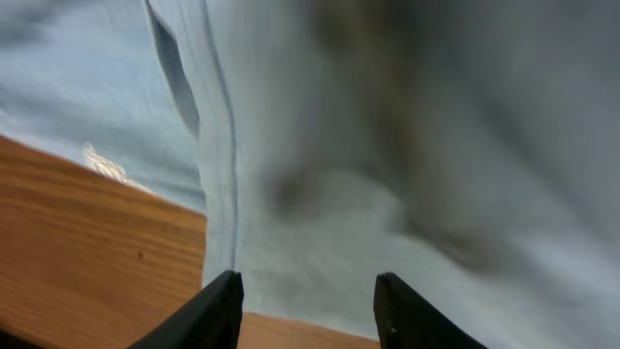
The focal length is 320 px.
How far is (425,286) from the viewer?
5.71 inches

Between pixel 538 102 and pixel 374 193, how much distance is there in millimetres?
64

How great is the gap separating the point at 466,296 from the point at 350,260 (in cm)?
5.5

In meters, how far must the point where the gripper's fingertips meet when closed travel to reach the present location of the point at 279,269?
0.064

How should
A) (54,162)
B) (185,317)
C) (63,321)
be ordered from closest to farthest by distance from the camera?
(185,317) → (54,162) → (63,321)

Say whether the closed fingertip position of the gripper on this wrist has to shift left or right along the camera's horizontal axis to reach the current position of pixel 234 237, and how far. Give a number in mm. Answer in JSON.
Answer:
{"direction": "left", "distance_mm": 35}

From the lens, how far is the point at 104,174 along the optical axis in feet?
0.519

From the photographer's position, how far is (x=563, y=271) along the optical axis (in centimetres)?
12.8

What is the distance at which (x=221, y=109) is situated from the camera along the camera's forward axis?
128mm

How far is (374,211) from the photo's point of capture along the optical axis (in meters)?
0.133

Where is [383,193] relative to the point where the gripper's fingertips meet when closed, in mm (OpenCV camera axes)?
(31, -27, 33)

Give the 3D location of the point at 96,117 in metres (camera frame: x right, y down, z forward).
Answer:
(-0.098, -0.026, 0.145)

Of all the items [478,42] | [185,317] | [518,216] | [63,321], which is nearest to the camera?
[185,317]

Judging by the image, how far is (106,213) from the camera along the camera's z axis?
0.171m

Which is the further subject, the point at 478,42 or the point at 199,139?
the point at 199,139

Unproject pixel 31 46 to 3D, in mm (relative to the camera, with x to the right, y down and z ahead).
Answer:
(-121, -56, 137)

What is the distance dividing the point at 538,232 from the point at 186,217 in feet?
0.514

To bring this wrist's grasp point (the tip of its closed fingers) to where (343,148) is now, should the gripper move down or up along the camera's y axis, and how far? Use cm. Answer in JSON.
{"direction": "up", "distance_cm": 4.4}

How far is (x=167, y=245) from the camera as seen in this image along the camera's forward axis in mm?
170

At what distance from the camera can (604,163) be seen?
0.108 m

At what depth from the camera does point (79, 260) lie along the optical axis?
192 millimetres

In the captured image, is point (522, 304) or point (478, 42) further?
point (522, 304)

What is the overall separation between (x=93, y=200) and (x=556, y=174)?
214mm

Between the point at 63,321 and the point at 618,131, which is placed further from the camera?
the point at 63,321

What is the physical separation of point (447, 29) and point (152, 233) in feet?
0.543

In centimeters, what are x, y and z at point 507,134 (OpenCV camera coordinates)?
(7.1, -1.4, 11.1)
